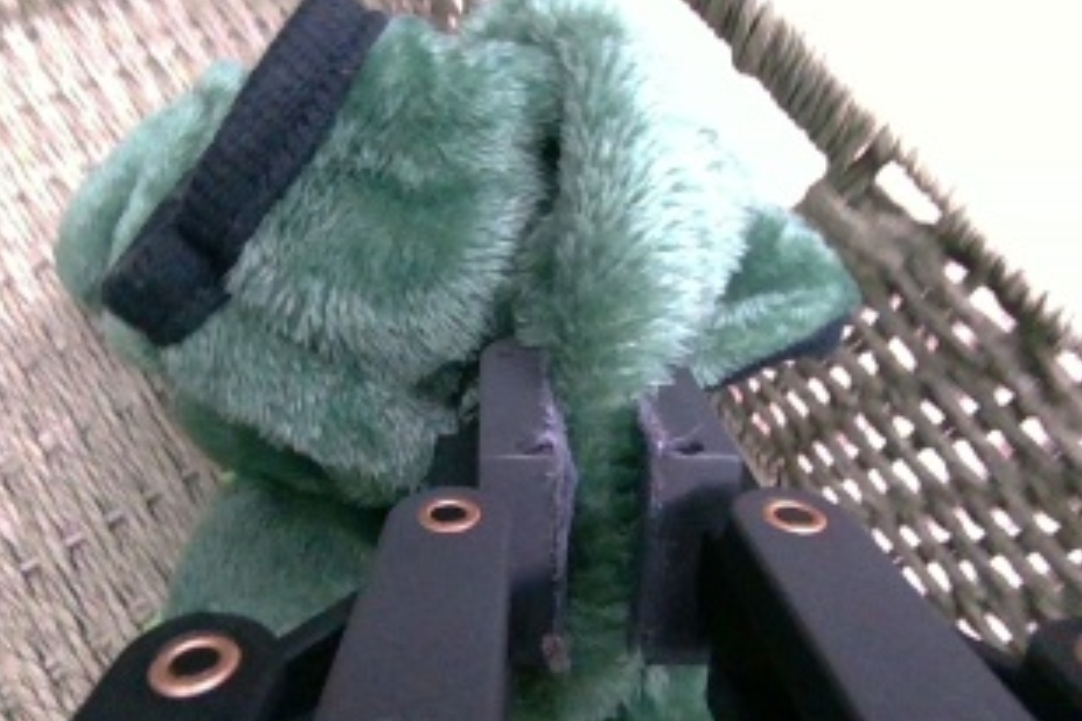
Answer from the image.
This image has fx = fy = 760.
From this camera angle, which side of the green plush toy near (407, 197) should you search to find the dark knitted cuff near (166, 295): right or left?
left
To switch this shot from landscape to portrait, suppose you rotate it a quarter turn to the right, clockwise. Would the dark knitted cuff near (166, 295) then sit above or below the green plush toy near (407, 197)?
above
